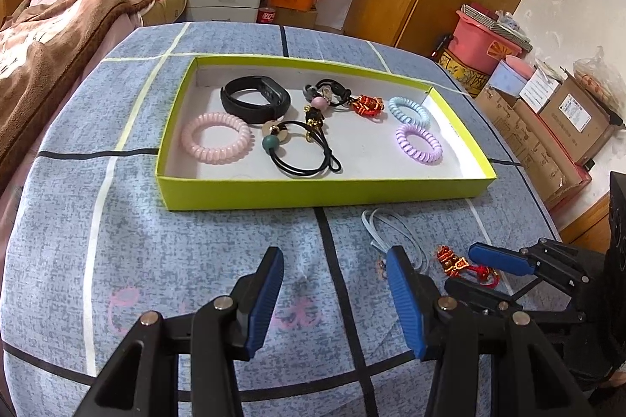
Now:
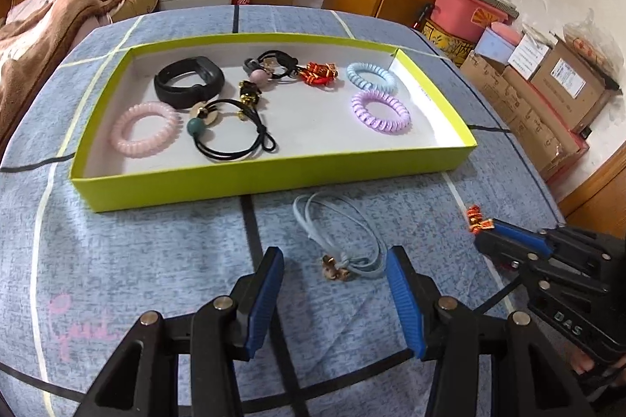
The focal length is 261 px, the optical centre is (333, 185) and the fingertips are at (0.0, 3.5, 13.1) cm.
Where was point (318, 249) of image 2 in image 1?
[377, 254]
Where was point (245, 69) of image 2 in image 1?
[305, 94]
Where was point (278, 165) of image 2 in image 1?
[345, 184]
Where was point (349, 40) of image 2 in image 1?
[389, 74]
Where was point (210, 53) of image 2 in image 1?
[271, 74]
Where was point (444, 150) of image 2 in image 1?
[470, 181]
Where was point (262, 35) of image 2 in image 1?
[317, 63]
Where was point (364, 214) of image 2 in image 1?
[410, 228]
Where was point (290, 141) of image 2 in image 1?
[349, 164]
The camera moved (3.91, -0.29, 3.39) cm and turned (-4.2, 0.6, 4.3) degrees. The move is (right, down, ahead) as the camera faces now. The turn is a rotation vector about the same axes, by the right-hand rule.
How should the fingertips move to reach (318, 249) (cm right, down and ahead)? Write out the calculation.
Match in image 1: (377, 254)
Lens distortion: small
Without the rotation = (377, 254) rotated by (4.2, -0.6, -4.3) degrees = (378, 230)
Disparity in x = 378 - 318 = 60 px
Pixels from centre = 378 - 333 = 45 px
Depth = (focal length * move right - pixels from centre * move ahead) / disparity = (261 * 3.91 - 45 * 3.39) / 60 = (1020.51 - 152.55) / 60 = 867.96 / 60 = 14.5 cm
Right of the camera = (x - centre x) * depth / focal length = (318 - 333) * 14.5 / 261 = -0.8 cm
Down from the camera = (y - centre y) * depth / focal length = (249 - 185) * 14.5 / 261 = 3.6 cm
From the fingertips = (right, down, depth) - fingertips = (-0.8, 3.6, 14.5) - (0.0, 3.5, 13.1) = (-0.8, 0.1, 1.4) cm
Would the fingertips close on that exact spot? maybe
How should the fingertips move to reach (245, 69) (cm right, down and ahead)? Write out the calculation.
Match in image 1: (305, 94)
Lens distortion: too large to triangulate
Depth ≈ 20.2 cm
Right of the camera ≈ -7.7 cm
Down from the camera ≈ -10.1 cm
From the fingertips = (right, down, depth) - fingertips = (-7.7, -10.1, 20.2) - (0.0, 3.5, 13.1) = (-7.7, -13.6, 7.1) cm
Would the fingertips close on that exact spot? no
